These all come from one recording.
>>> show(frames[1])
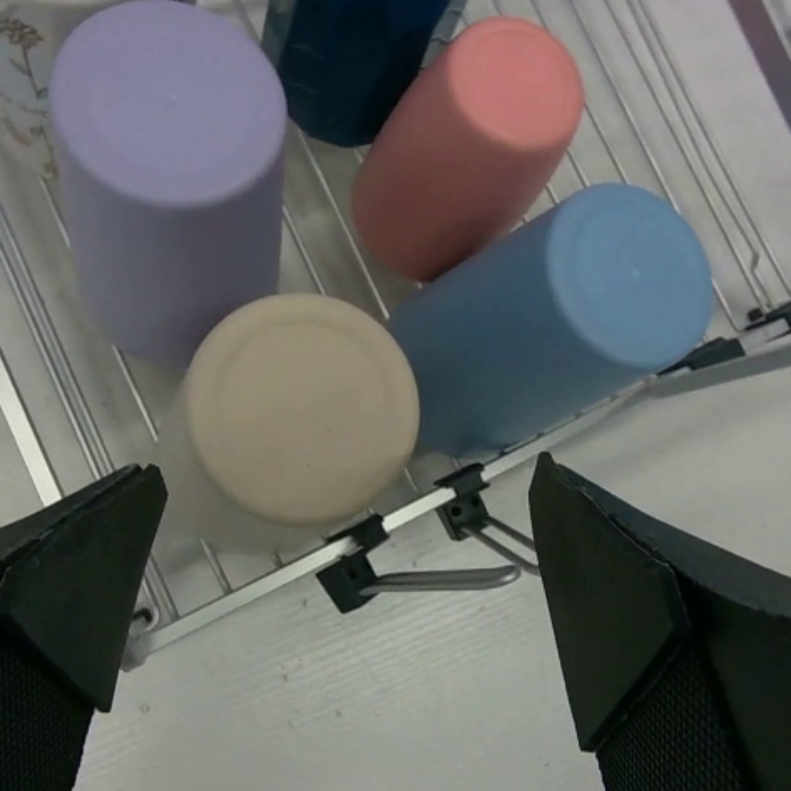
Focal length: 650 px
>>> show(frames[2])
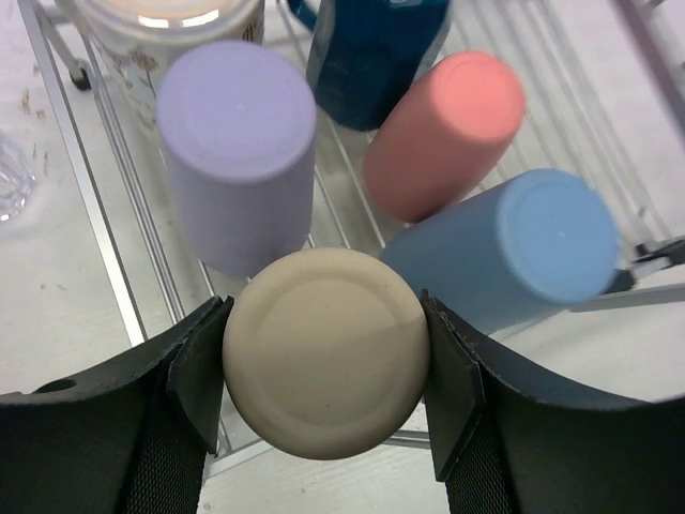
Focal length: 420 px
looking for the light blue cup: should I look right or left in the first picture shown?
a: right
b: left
a
